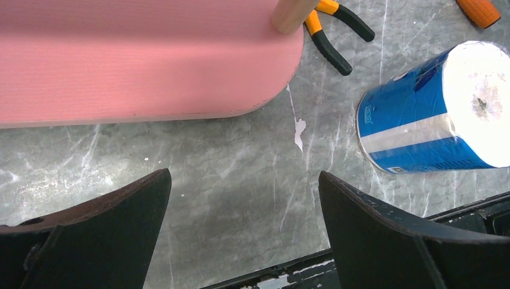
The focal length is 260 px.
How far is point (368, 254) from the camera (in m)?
0.085
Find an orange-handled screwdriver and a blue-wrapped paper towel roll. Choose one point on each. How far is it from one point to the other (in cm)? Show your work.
Orange-handled screwdriver: pixel (480, 11), depth ~ 37.0 cm
Blue-wrapped paper towel roll: pixel (434, 114), depth ~ 20.8 cm
Offset across the image ~ 24.6 cm
Depth offset = 37.0 - 20.8 = 16.2 cm
Distance = sqrt(offset across the image**2 + depth offset**2) = sqrt(24.6**2 + 16.2**2) = 29.5 cm
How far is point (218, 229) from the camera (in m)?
0.234
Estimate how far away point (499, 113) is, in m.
0.215
